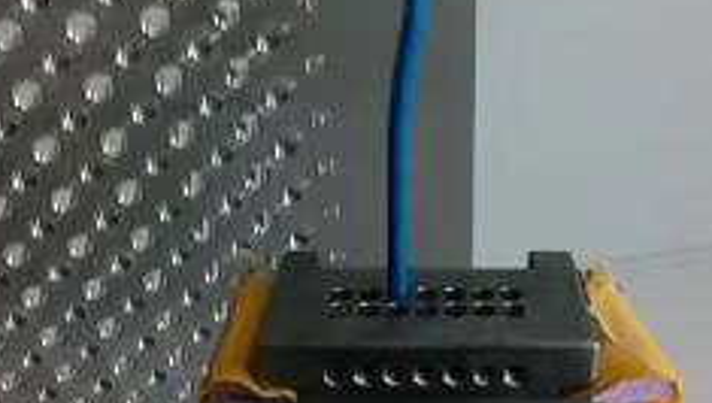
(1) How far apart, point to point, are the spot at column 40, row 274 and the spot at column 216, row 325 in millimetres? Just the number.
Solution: 64
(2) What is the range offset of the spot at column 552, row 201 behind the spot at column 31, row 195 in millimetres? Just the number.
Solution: 904
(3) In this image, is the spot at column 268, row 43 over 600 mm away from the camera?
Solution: no
